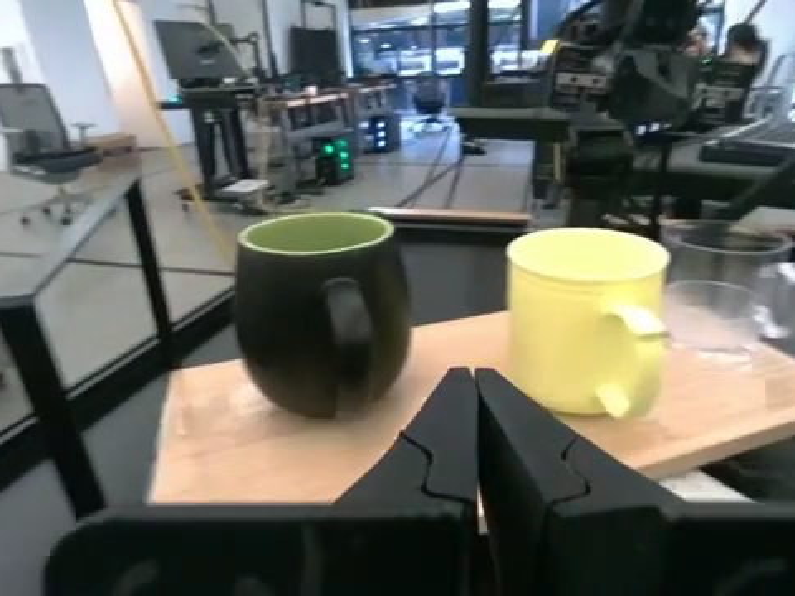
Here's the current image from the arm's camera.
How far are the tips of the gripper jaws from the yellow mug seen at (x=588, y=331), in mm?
186mm
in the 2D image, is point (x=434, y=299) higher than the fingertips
Yes
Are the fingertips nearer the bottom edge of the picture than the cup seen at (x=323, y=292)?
Yes
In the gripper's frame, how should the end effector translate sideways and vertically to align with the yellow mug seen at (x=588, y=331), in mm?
Right 75mm, down 54mm
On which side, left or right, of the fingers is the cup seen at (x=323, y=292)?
Left
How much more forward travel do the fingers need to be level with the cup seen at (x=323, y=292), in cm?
15.9cm
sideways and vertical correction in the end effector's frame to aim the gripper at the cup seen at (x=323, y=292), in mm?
Left 62mm, down 31mm
